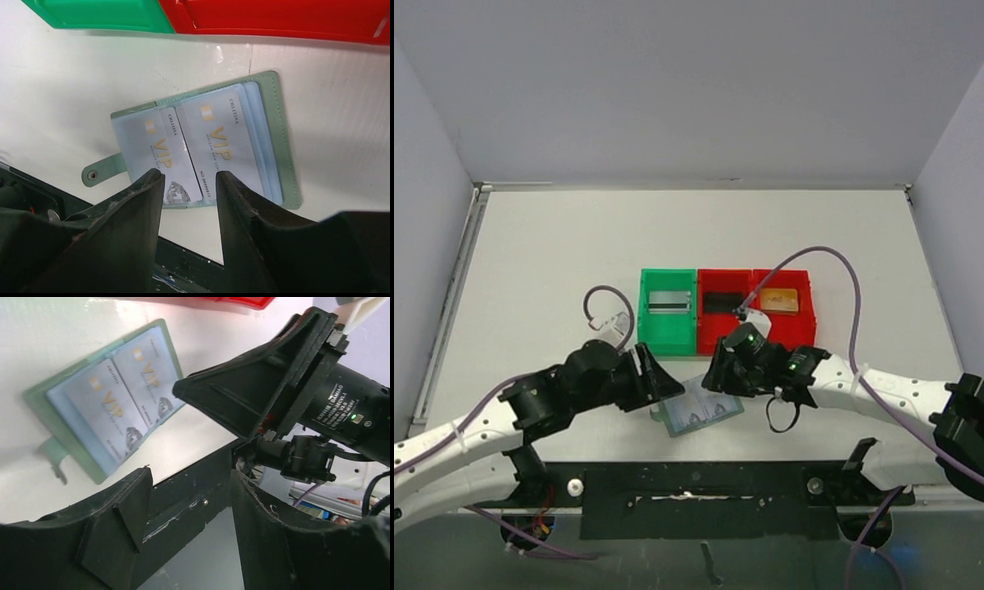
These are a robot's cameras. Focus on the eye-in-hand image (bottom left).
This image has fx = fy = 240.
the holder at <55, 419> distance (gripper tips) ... 5.1 inches
